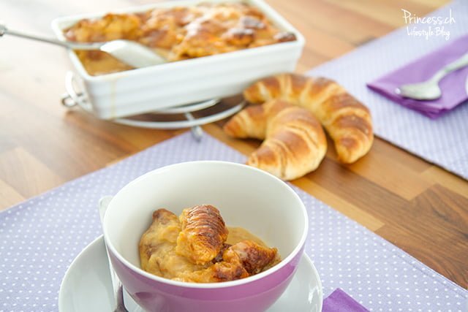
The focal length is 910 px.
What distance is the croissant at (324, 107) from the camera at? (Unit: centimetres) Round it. About 89 cm from the camera.
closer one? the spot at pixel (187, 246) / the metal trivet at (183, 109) Looks like the spot at pixel (187, 246).
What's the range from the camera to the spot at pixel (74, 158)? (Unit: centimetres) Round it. I'd estimate 85 cm.
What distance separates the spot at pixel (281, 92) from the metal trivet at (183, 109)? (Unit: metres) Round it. I'd say 0.10 m.
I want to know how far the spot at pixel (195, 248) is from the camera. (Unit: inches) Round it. Roughly 24 in from the viewpoint.
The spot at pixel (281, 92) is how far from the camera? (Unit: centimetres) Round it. Its depth is about 90 cm.
